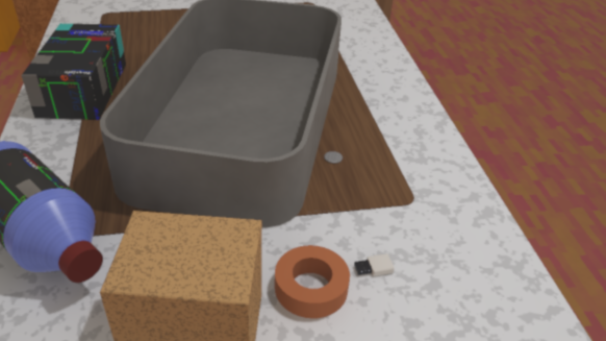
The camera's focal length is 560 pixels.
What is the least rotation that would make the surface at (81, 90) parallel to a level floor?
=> approx. 90 deg
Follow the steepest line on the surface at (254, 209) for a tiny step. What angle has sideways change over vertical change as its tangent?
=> approx. 0 deg
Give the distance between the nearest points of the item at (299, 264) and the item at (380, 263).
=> approx. 12 mm
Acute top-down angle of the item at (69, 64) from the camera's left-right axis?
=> approx. 89 deg
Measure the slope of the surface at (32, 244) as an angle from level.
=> approx. 64 deg
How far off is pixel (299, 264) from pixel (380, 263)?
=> approx. 69 mm
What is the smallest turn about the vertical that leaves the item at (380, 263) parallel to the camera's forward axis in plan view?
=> approx. 74 deg
